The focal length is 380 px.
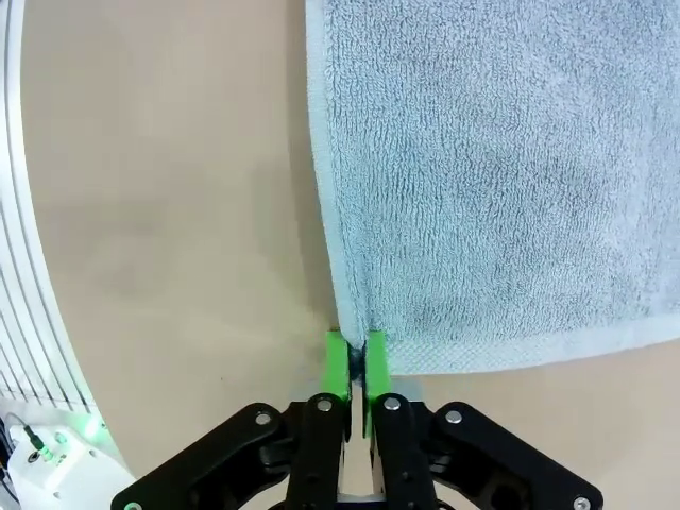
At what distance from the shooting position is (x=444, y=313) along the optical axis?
0.500ft

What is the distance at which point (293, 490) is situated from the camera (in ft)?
0.27

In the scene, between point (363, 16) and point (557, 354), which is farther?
point (557, 354)

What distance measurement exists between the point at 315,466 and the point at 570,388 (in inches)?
5.81

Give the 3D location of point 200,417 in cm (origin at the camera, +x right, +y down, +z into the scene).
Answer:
(-7.1, 7.6, 17.4)

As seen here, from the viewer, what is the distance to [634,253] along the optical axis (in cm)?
14.3

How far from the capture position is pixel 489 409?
171mm

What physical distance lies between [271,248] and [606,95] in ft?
0.49

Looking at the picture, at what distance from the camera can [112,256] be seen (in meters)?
0.14

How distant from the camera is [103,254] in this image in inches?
5.72

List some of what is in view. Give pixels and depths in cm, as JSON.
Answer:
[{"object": "towel", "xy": [499, 159], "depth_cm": 13.1}]

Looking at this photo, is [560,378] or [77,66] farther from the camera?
[560,378]

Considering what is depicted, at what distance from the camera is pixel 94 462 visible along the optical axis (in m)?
0.34

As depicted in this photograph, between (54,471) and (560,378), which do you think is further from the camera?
(54,471)

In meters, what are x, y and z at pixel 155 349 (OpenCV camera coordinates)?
(-0.086, 0.039, 0.161)

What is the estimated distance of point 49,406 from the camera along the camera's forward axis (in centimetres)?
35.2

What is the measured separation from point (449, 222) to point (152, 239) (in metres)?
0.12

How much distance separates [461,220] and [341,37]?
3.13 inches
